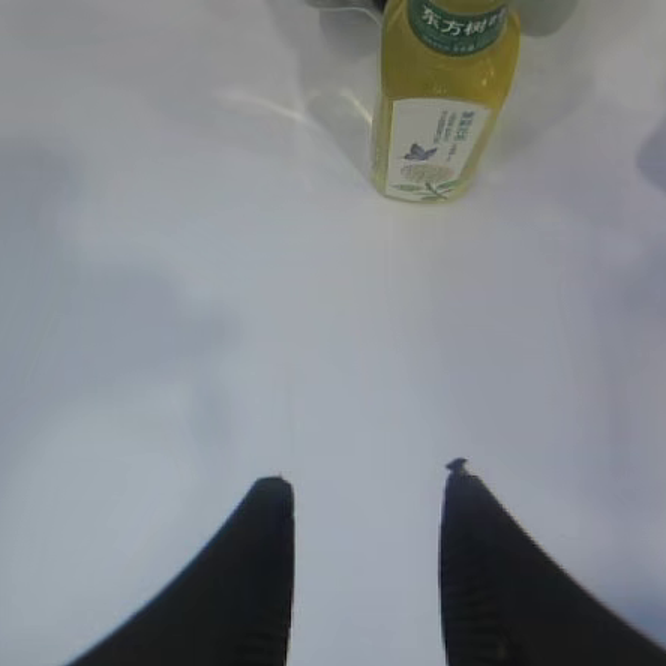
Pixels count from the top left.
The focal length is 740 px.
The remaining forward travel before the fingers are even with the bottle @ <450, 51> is 22.6cm.
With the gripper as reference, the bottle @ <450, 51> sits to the right.
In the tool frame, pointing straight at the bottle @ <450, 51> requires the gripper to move up.
